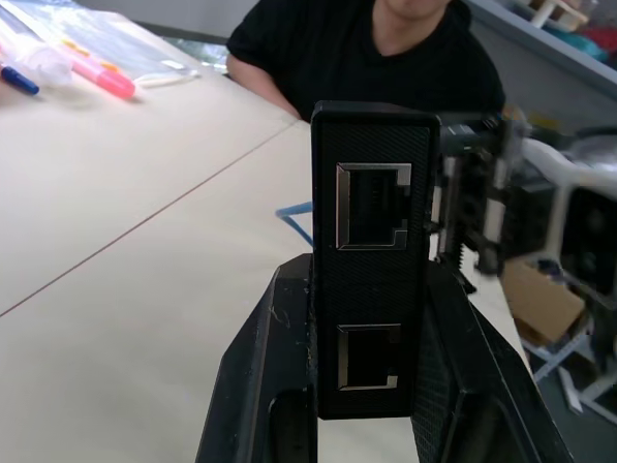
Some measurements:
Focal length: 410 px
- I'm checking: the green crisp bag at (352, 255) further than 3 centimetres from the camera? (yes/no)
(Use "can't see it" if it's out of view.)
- can't see it
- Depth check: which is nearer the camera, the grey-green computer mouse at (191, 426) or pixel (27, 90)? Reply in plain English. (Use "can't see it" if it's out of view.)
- can't see it
